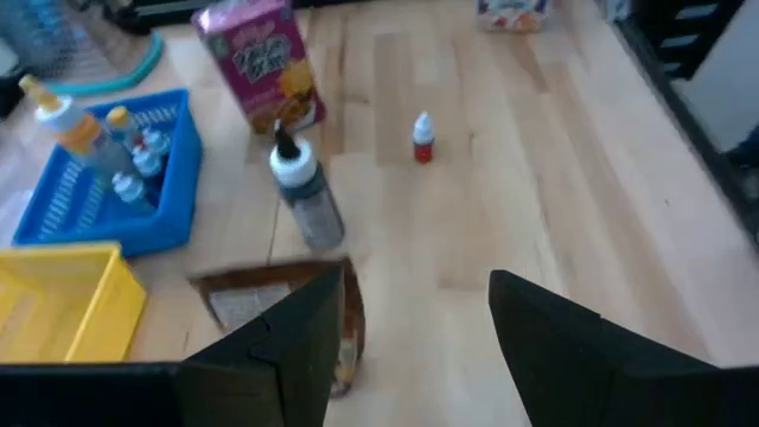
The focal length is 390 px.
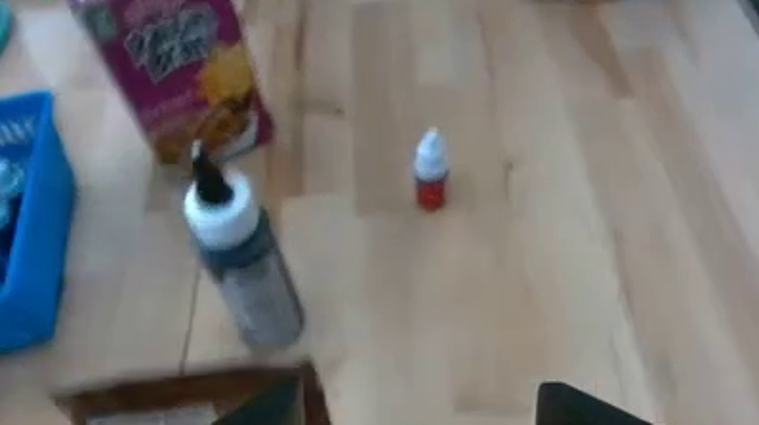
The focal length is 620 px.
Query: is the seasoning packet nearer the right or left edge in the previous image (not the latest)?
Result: Left.
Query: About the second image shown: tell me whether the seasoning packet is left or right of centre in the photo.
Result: Left.
